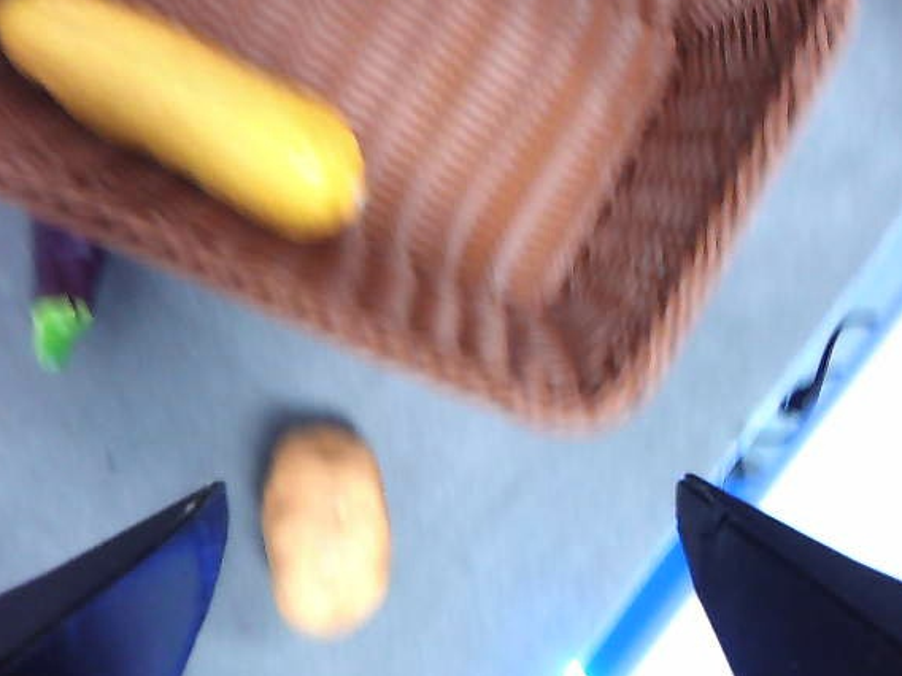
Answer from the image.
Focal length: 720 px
**What's the forward offset of the corn at (x=173, y=105) from the fingertips along the tool axis?**
170 millimetres

**how much left or right till im lined up with the corn at (x=173, y=105)**
left by 104 millimetres

**How much reach is still needed along the approach axis to get level with the potato at (x=324, y=526)?**
151 millimetres

**In this wrist-cam shot, is the potato at (x=324, y=526) right of the fingers?**
no

**how far up or down should you move the gripper, in its own frame, to line up on the potato at (x=324, y=526)?**
down by 106 millimetres

